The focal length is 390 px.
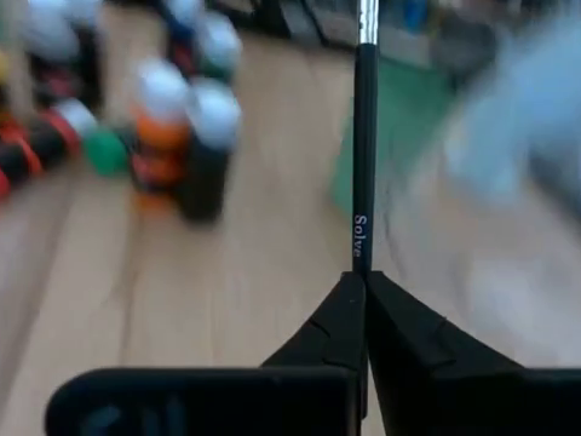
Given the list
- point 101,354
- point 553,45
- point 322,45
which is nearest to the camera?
point 101,354

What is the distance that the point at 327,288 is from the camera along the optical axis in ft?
0.95

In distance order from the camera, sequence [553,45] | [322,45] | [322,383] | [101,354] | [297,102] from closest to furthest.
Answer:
[322,383]
[101,354]
[553,45]
[297,102]
[322,45]

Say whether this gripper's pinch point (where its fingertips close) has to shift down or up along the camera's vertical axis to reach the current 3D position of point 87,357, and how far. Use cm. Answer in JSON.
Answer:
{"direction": "down", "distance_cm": 5.5}

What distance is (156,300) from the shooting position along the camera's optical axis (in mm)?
248

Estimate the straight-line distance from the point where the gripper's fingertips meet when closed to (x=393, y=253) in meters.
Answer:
0.24

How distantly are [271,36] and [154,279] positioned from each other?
471 mm

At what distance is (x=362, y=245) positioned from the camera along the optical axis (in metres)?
0.10

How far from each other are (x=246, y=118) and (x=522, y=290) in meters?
0.33

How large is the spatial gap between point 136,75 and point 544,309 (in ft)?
1.53

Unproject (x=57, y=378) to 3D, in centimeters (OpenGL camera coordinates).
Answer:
(-11.6, -8.0, -20.4)

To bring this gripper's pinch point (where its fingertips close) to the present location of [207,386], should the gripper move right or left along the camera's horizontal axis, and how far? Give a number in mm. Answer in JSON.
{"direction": "left", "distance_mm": 27}

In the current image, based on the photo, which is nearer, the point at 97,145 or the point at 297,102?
the point at 97,145

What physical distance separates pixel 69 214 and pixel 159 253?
66 mm

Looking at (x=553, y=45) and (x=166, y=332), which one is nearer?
(x=166, y=332)

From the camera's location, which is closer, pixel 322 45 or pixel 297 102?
pixel 297 102

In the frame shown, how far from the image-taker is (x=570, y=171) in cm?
48.1

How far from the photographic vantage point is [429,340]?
6.4 centimetres

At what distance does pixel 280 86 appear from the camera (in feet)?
1.65

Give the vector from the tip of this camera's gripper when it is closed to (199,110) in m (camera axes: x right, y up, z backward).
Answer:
(-0.074, 0.083, -0.131)

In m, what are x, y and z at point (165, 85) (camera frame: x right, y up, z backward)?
(-0.075, 0.080, -0.243)

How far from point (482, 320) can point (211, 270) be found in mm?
221

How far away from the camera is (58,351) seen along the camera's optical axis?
213 mm

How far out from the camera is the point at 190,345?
0.23m

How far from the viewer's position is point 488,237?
1.301 ft

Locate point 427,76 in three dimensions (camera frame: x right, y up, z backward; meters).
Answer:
(0.117, 0.120, -0.324)

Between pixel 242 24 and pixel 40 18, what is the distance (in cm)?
35.8
